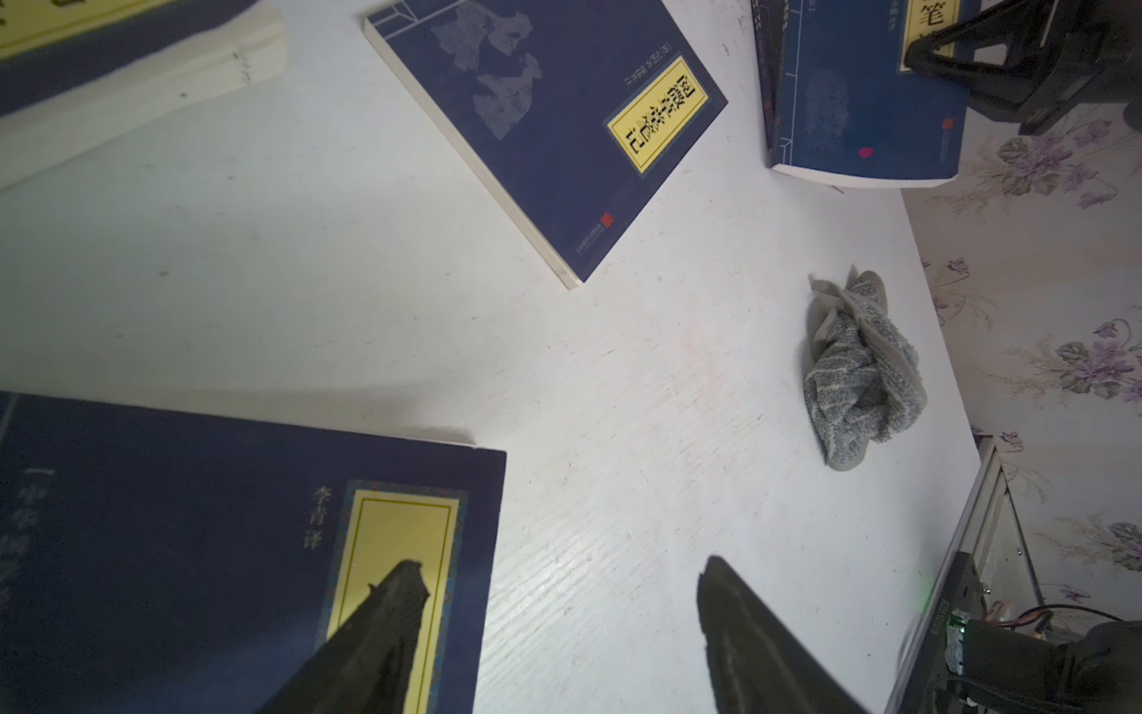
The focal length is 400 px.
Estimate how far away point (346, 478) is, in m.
0.120
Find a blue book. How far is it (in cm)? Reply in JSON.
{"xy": [870, 122], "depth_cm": 31.8}
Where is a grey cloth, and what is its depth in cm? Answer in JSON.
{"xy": [866, 397], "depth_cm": 28.9}
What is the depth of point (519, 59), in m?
0.194
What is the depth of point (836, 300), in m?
0.354
